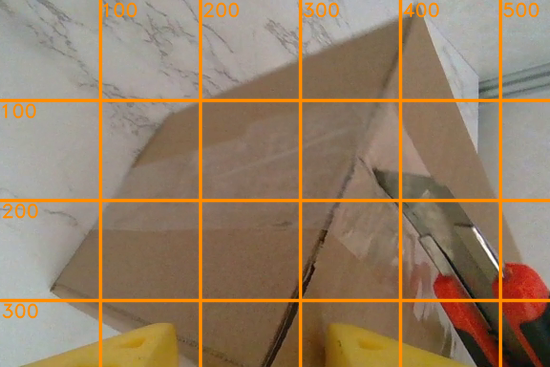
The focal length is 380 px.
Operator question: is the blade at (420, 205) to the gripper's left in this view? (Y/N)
N
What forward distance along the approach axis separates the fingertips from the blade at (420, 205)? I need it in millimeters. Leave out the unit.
30
